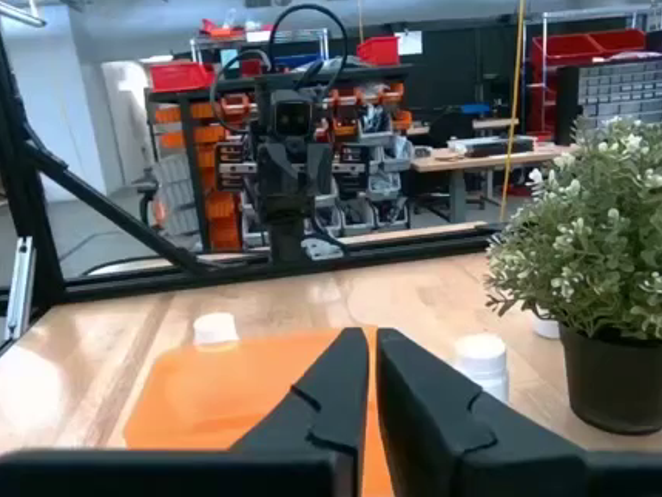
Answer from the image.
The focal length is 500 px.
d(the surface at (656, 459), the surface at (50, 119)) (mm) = 5601
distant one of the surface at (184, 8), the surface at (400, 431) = surface at (184, 8)
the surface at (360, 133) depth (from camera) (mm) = 2393
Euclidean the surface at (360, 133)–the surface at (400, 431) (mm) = 2385
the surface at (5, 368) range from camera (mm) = 552
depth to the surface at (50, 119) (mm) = 4757
